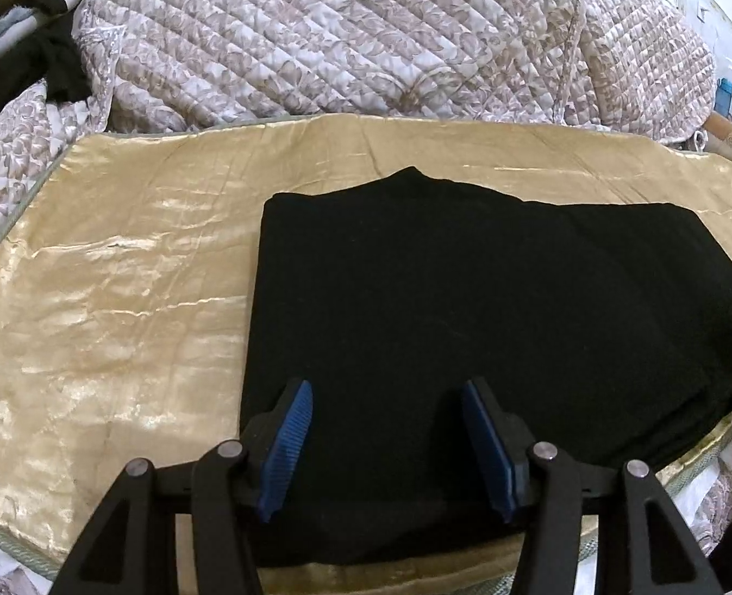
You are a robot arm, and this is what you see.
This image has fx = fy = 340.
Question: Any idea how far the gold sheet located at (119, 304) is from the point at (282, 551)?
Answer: approx. 172 millimeters

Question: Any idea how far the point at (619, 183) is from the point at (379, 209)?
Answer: approx. 310 millimeters

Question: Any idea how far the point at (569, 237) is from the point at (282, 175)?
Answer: approx. 246 millimeters

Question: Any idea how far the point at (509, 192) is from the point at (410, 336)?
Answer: approx. 189 millimeters

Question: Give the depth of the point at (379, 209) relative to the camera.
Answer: approx. 202 millimeters

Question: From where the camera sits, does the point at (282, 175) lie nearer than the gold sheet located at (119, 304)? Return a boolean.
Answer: false

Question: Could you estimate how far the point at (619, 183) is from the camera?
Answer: approx. 290 millimeters

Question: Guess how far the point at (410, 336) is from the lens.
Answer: approx. 136 millimeters

